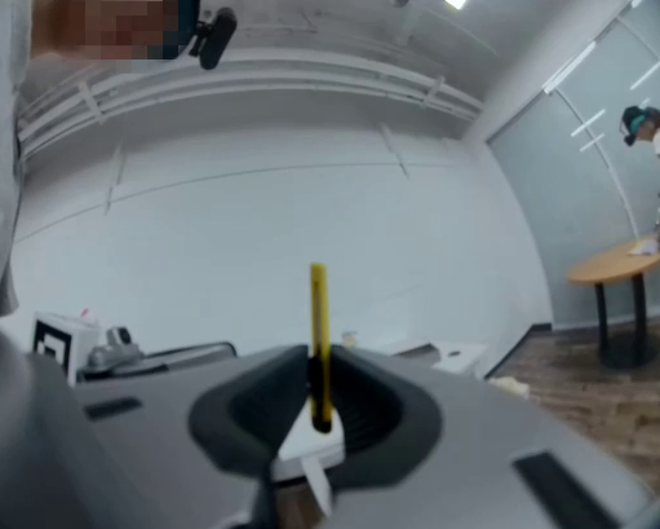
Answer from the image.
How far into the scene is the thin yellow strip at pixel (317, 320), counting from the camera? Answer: approx. 0.12 metres
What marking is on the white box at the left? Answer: It has a black and white square pattern, like a printed marker.
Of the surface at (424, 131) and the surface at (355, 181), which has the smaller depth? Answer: the surface at (355, 181)
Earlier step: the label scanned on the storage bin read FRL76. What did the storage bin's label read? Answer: The storage bin's label read FRL76.
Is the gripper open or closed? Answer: Closed on an object
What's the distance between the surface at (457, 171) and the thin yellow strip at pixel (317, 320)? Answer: approx. 2.51 metres
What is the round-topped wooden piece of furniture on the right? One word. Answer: Table
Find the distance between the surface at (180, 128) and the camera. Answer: approx. 1.19 metres
